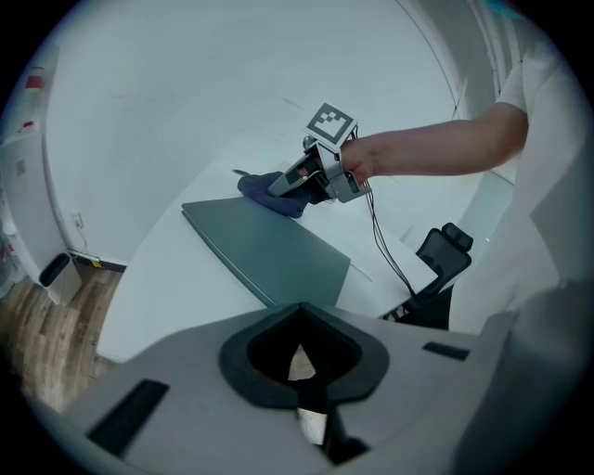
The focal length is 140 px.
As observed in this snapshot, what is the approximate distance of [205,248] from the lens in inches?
5.23

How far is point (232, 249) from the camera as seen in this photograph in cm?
14.3

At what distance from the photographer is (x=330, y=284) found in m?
0.152

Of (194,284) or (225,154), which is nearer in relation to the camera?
(194,284)

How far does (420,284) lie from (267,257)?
0.454 m

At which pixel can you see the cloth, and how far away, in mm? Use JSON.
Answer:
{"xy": [270, 190], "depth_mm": 240}

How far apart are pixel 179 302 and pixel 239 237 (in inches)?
3.69

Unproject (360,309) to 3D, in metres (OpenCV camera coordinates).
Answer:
(0.081, 0.095, 0.159)

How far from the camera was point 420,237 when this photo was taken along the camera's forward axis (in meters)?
1.141

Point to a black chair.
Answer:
(444, 256)

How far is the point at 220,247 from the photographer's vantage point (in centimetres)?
13.7

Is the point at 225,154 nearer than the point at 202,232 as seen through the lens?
No

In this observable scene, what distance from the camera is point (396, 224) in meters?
1.176

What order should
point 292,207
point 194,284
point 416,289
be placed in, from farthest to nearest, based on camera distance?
1. point 416,289
2. point 292,207
3. point 194,284

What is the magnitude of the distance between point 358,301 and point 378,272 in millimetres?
125

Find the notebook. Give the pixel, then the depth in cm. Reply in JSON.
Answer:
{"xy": [264, 246], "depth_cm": 16.1}

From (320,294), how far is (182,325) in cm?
12.4

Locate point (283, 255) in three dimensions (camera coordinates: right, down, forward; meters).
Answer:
(-0.016, 0.023, 0.160)

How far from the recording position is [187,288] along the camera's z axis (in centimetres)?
9.2

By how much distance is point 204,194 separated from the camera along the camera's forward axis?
22.6 cm
